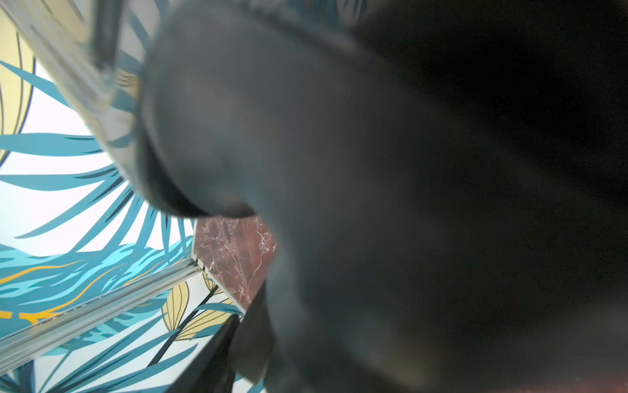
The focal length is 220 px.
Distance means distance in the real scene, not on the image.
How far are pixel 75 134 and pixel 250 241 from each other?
0.908 feet

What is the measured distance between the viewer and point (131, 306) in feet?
1.475

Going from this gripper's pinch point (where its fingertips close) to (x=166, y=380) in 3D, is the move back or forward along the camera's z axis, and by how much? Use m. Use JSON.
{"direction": "forward", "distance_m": 0.284}

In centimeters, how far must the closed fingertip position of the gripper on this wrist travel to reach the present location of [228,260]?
38.6

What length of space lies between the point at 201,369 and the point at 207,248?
1.483ft

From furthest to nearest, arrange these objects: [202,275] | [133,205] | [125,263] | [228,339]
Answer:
[202,275], [125,263], [133,205], [228,339]

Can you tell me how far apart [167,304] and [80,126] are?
36.4cm

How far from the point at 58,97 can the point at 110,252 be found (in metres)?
0.254

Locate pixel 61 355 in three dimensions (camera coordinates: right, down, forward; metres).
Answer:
(-0.417, 0.249, 0.363)

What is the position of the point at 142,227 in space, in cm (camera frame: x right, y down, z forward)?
(-33.3, 5.8, 42.7)

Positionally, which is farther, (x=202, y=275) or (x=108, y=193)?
(x=202, y=275)

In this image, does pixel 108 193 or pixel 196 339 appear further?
pixel 196 339

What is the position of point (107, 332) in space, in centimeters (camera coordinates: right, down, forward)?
(-38.3, 24.0, 40.8)

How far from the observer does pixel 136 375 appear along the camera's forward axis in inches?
14.67

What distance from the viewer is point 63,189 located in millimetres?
313

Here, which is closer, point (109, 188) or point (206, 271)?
point (109, 188)

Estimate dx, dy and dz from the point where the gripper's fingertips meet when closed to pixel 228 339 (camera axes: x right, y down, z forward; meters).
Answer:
(-0.030, -0.002, -0.017)

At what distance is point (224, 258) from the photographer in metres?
0.443

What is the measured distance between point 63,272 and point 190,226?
20.4 centimetres

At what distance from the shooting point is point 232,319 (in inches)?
3.48

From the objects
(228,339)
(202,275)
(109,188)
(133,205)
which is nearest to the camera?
(228,339)

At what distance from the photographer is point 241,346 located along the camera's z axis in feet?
0.244

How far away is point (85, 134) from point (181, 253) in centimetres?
31.3

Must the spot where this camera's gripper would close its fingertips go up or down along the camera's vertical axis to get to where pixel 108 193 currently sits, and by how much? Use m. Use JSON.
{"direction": "up", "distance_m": 0.053}

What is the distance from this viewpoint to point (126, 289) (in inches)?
17.59

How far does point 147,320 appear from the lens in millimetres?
446

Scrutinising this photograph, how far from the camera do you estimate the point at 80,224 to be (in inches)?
13.62
